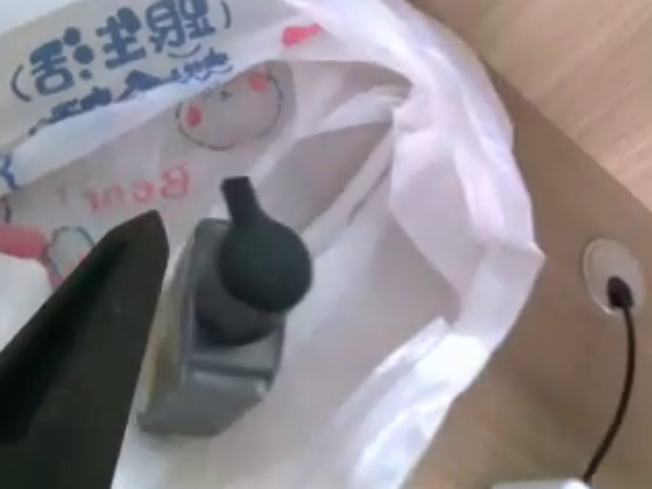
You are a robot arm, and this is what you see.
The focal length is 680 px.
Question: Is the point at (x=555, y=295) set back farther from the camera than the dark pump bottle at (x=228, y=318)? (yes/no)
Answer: Yes

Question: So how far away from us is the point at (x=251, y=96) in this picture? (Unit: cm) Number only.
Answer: 39.0

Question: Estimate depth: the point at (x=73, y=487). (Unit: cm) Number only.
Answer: 8.5

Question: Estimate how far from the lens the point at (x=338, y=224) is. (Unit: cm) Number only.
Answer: 37.3

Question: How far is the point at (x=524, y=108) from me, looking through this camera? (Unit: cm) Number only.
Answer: 49.3

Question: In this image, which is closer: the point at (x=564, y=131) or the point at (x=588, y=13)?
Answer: point at (x=588, y=13)

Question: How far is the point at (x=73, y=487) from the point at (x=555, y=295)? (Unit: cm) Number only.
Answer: 39.6

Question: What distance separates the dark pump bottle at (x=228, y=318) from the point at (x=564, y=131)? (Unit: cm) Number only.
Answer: 36.4

